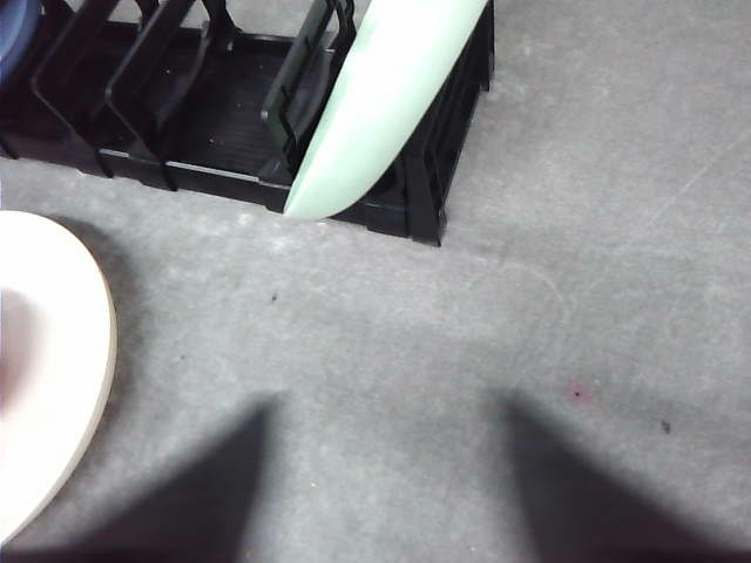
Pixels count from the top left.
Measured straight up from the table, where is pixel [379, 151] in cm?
10.8 cm
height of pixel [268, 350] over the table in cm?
0.0 cm
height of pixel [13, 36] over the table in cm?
4.3 cm
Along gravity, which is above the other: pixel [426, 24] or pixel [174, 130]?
pixel [426, 24]
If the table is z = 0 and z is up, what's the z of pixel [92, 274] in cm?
1.9 cm
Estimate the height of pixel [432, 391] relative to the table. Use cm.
0.0 cm
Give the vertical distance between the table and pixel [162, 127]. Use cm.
3.1 cm
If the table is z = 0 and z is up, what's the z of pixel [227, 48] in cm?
1.6 cm
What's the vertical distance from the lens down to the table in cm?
25.0 cm
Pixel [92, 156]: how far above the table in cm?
1.8 cm
